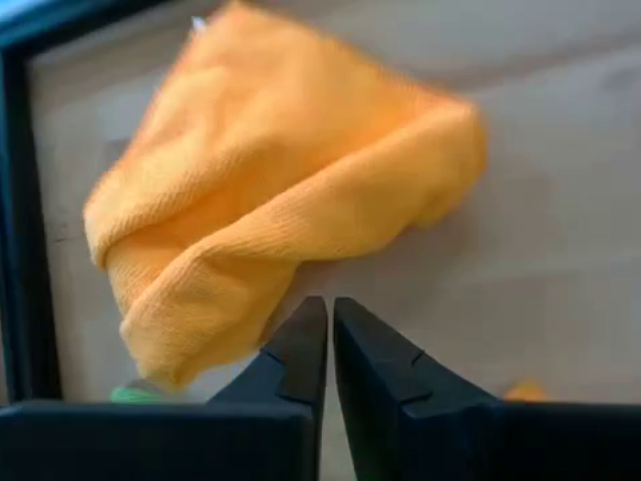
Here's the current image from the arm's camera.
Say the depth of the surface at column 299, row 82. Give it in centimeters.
~18.8 cm
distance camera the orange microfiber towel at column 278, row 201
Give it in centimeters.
~17.0 cm
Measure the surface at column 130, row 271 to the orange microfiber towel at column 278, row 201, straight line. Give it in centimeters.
~6.9 cm
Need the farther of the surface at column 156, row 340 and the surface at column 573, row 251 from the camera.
the surface at column 573, row 251
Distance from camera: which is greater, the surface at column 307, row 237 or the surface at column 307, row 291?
the surface at column 307, row 291
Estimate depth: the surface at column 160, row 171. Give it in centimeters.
~18.1 cm
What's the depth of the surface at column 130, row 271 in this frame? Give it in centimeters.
~17.6 cm
